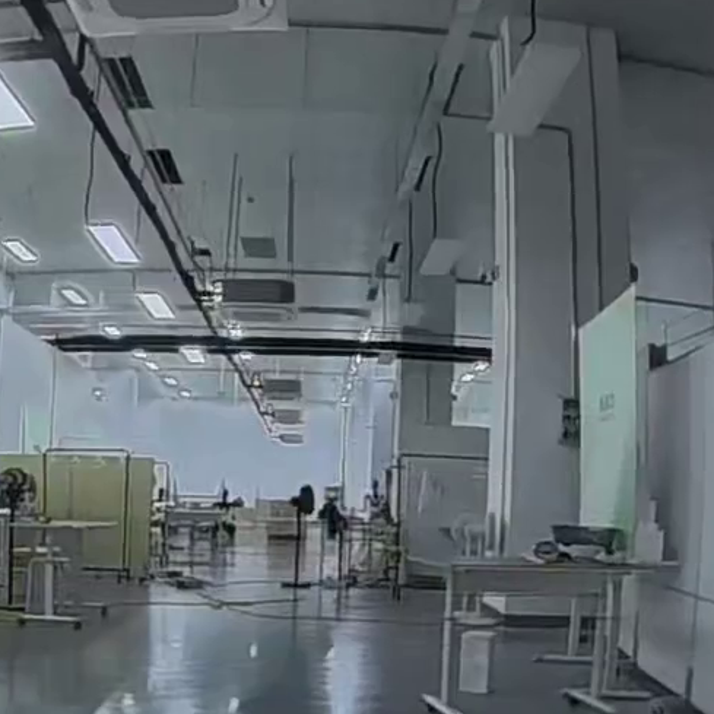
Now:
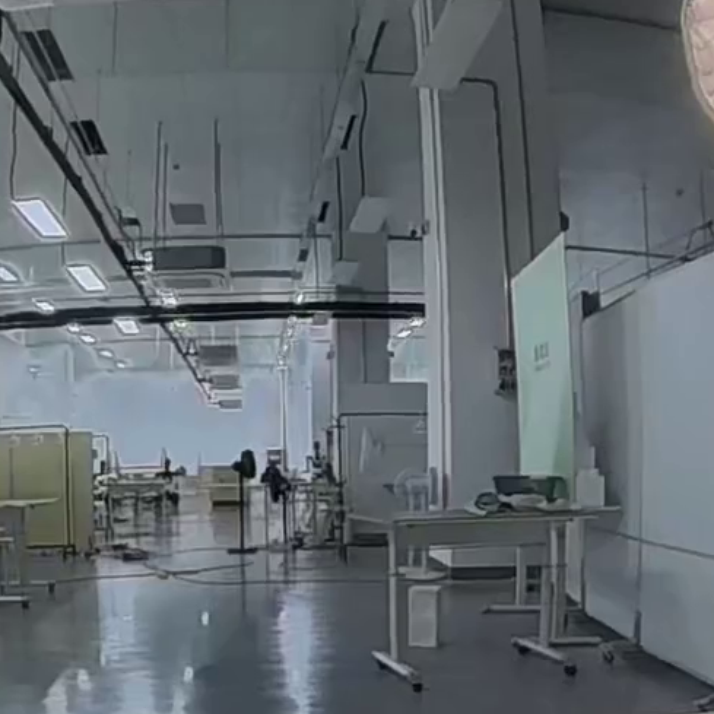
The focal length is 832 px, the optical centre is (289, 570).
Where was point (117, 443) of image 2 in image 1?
[177, 470]
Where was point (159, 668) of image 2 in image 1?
[205, 697]
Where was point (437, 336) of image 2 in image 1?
[502, 382]
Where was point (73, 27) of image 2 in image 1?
[155, 55]
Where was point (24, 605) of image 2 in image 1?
[76, 625]
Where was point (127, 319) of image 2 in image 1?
[194, 348]
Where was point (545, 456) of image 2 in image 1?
[605, 507]
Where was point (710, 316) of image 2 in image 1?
out of view
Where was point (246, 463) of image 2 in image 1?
[304, 498]
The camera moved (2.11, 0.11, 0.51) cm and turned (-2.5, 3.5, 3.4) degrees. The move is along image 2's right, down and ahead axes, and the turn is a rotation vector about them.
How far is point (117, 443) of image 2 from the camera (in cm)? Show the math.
Same point in image 1: (177, 470)
Lens distortion: small
With the camera's turn undone = (177, 470) rotated by (2.5, -3.5, -3.4) degrees = (117, 440)
Disparity in y = 440 - 443 = -3 px, too small to triangulate
Depth ≈ 727.4 cm
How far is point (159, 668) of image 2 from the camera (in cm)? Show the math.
Same point in image 1: (205, 697)
Lens distortion: small
With the camera's turn undone = (205, 697) rotated by (2.5, -3.5, -3.4) degrees = (161, 667)
Disparity in x = 161 - 159 = 2 px, too small to triangulate
Depth ≈ 398.7 cm
